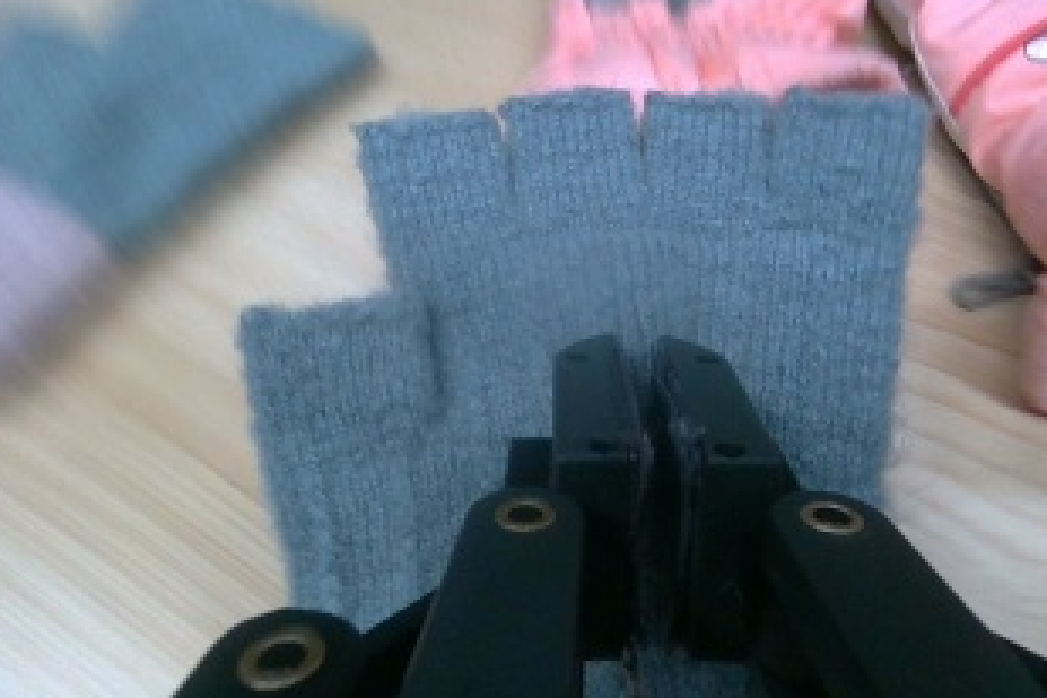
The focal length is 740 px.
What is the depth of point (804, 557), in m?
0.064
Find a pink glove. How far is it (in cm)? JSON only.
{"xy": [764, 38], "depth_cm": 17.5}
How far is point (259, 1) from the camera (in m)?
0.237
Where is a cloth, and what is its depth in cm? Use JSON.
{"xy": [703, 221], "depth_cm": 10.2}
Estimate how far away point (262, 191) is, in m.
0.209
